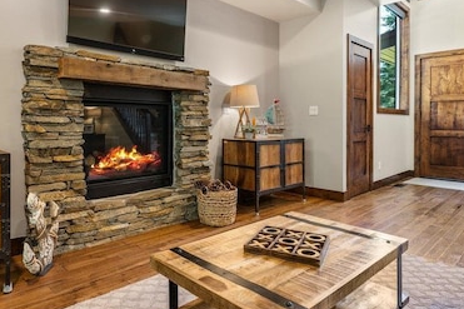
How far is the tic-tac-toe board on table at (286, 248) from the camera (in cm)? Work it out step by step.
Opposite edges: (252, 237), (326, 252)
Real size ≈ 35.2 cm
Size in the image = √((326 - 252)² + (252 - 237)²) = 76 px
Focal length ≈ 340 px
Depth = focal length × real size / size in the image = 340 × 35.2 / 76 = 157.5 cm
